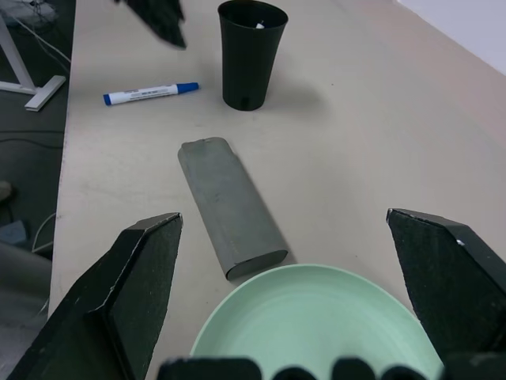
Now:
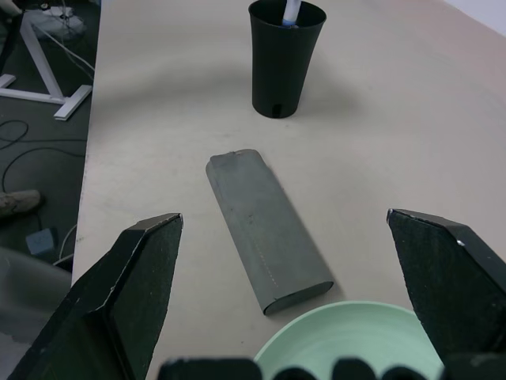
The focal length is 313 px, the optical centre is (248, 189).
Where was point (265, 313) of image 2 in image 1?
[227, 276]
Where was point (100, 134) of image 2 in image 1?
[77, 122]
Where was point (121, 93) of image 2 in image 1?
[97, 83]
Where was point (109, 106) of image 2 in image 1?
[86, 96]
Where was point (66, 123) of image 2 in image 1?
[37, 114]
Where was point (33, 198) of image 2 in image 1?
[4, 189]
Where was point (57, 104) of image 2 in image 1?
[28, 95]
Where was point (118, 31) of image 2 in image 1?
[94, 23]
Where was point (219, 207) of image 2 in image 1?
[189, 188]
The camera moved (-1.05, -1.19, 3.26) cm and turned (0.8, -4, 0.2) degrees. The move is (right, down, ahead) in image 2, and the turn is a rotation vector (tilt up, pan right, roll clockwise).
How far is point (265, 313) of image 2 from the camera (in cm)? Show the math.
In image 1: (227, 276)
Lens distortion: small
Corrected for the turn = (227, 276) rotated by (-0.8, 4, -0.2) degrees = (249, 281)
Disparity in y = 281 - 313 = -32 px
Pixels from centre = 281 - 189 = 92 px
Depth = (focal length * move down - pixels from centre * move ahead) / disparity = (313 * (-1.19) - 92 * 3.26) / (-32) = (-372.47 - 299.92) / (-32) = -672.39 / (-32) = 21.0 cm
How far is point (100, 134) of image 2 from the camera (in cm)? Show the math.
In image 1: (77, 122)
Lens distortion: small
Corrected for the turn = (77, 122) rotated by (-0.8, 4, -0.2) degrees = (105, 129)
Disparity in x = 105 - 100 = 5 px, too small to triangulate
Estimated depth ~ 32.5 cm
